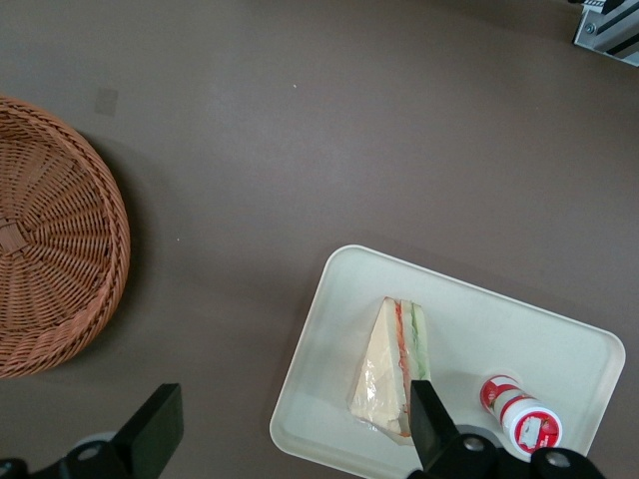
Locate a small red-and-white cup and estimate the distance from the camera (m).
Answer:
(519, 411), 0.389 m

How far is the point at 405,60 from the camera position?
0.440 meters

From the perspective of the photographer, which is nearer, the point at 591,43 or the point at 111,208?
the point at 111,208

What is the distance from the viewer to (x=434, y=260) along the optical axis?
457 mm

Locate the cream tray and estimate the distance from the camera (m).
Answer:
[479, 319], 0.461 m

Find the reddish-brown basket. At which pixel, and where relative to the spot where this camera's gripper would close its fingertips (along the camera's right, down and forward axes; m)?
(50, 270), offset (-0.297, -0.023, 0.273)

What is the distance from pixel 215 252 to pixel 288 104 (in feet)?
0.628

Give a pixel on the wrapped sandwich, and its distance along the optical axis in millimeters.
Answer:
[394, 364], 396 millimeters

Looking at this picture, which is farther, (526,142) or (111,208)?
(526,142)

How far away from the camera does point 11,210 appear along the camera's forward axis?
0.433 m

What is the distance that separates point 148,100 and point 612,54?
1.740 feet

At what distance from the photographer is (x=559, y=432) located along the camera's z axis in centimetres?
38.7

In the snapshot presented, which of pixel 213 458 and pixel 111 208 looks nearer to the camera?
pixel 111 208

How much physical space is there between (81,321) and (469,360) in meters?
0.445

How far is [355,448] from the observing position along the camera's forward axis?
1.550 ft

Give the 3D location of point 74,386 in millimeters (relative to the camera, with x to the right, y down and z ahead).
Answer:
(-299, 171, 464)

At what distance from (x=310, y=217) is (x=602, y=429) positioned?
444 mm

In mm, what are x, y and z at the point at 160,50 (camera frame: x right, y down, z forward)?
(-184, -221, 437)

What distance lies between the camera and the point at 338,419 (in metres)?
0.469

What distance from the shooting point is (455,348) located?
463 mm

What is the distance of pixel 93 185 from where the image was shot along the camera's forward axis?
43.5 centimetres
